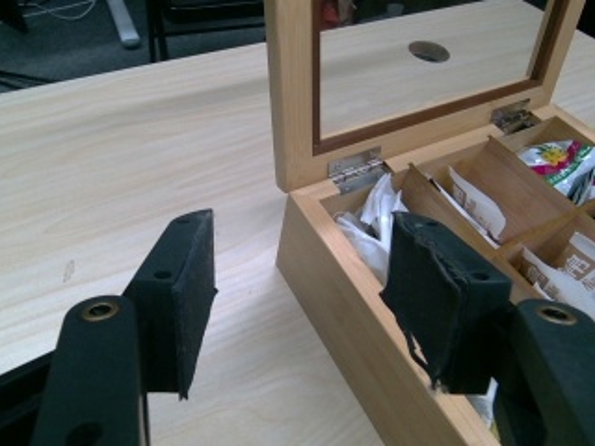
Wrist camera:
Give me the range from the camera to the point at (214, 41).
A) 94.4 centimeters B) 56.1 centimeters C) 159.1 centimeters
C
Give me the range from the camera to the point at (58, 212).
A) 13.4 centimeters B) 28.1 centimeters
B
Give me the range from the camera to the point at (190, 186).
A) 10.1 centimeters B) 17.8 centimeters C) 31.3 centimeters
C
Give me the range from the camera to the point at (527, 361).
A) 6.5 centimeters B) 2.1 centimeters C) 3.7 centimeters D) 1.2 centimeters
A
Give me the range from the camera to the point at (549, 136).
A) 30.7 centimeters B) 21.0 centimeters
A
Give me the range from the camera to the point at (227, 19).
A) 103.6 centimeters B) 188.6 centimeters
A
